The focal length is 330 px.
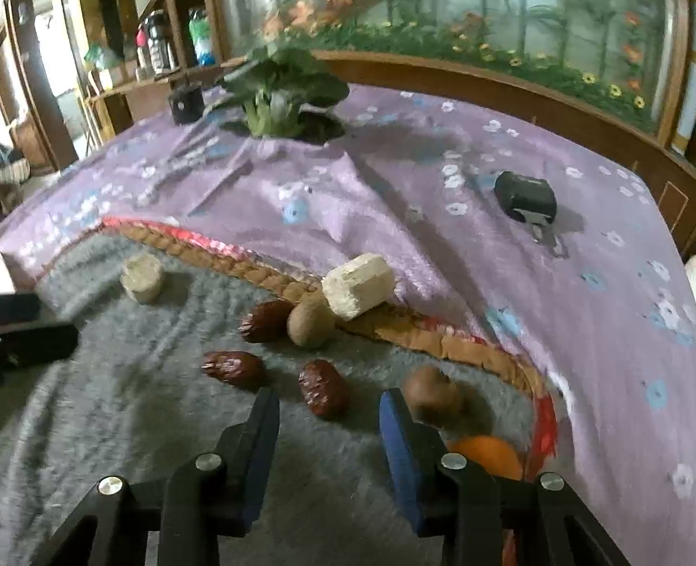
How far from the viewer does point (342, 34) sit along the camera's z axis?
102.6 cm

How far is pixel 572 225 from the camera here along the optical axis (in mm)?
251

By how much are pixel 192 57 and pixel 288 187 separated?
5.125ft

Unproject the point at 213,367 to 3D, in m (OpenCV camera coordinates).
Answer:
(-0.064, 0.039, 0.146)

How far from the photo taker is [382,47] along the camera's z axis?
1.01 meters

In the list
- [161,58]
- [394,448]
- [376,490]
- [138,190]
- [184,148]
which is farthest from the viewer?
[161,58]

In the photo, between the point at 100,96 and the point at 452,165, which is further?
the point at 100,96

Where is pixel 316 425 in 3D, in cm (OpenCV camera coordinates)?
(-1.3, 6.2, 13.7)

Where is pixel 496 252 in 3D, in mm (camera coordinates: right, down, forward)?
(107, -23, 223)

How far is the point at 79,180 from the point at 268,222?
1.238ft

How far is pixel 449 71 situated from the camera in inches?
37.16

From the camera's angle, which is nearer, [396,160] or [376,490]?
[376,490]

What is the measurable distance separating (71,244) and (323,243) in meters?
0.24

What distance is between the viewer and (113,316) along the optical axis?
17.9cm

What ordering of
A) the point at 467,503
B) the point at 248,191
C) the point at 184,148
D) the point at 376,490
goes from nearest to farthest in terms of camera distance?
the point at 467,503, the point at 376,490, the point at 248,191, the point at 184,148

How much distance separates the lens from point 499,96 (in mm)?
935

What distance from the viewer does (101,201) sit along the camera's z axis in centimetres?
30.3

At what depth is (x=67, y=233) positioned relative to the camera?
0.870 feet

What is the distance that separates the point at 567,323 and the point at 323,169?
23.9 cm

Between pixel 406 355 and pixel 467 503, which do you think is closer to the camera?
pixel 467 503

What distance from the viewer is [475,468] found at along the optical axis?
7.0 centimetres

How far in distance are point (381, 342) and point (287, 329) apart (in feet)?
0.15

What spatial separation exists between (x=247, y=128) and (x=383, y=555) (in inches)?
18.00
